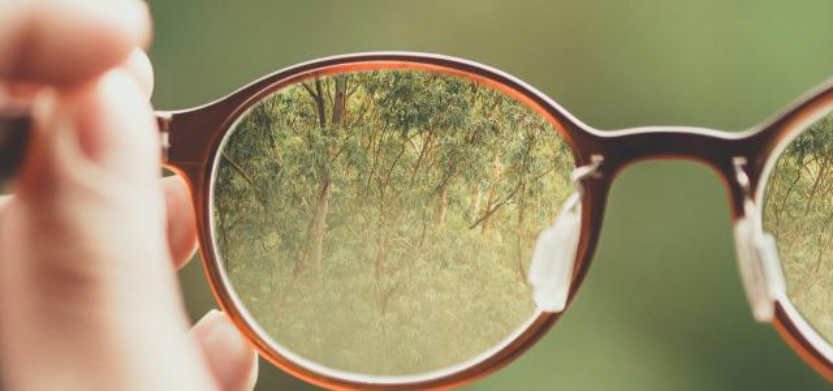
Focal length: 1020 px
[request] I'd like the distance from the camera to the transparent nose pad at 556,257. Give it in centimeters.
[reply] 12.5
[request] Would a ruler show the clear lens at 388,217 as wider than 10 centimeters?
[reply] nope
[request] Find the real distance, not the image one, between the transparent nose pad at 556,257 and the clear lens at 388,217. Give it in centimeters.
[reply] 2.4
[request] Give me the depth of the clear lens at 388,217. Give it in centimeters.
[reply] 13.6
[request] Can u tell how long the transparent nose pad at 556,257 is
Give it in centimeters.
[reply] 1.5
